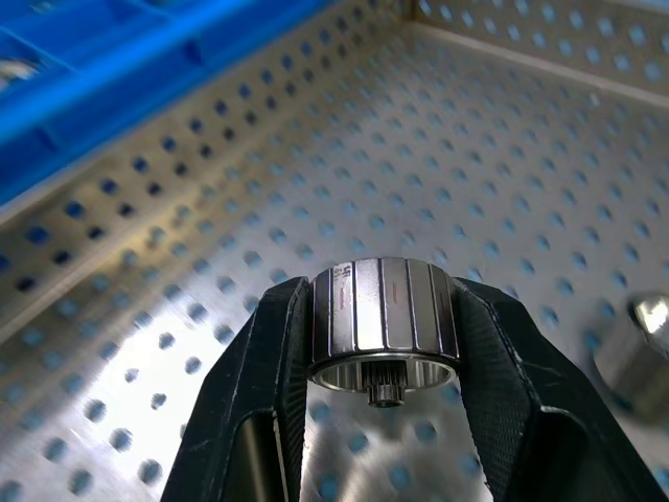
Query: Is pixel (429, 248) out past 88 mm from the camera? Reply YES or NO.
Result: YES
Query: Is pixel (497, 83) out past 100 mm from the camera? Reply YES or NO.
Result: YES
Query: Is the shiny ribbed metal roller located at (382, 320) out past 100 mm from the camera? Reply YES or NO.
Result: NO
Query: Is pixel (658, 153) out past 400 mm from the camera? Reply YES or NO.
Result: NO
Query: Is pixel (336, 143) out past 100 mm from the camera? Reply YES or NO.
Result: YES
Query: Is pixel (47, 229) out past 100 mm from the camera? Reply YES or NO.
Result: YES
